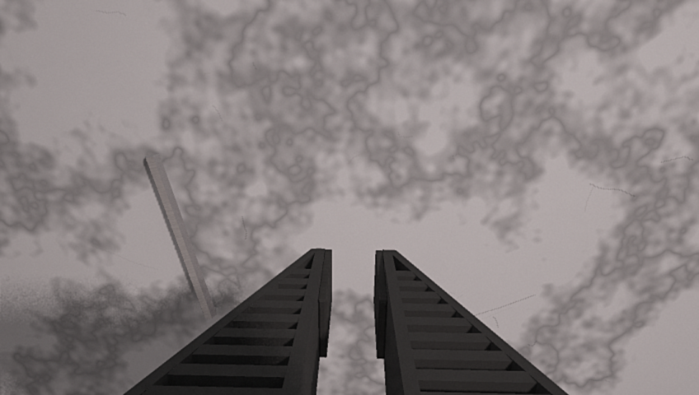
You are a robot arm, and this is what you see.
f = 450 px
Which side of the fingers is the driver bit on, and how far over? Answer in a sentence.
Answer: Taken left-right from the claw, the driver bit is located 0.073 m to the left.
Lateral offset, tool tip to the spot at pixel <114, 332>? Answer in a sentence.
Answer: The lateral offset of the spot at pixel <114, 332> from the gripper fingertips is 0.114 m to the left.
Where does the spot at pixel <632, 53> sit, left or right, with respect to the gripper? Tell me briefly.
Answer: The spot at pixel <632, 53> lies to the gripper's right.
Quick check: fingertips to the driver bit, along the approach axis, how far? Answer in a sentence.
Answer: The gripper's remaining advance to be level with the driver bit is 0.079 m.
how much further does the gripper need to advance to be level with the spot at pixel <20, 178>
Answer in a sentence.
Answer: In the gripper's forward direction, the gap from the tips to the spot at pixel <20, 178> measures 0.084 m.
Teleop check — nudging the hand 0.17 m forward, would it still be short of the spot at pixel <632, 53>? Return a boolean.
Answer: false
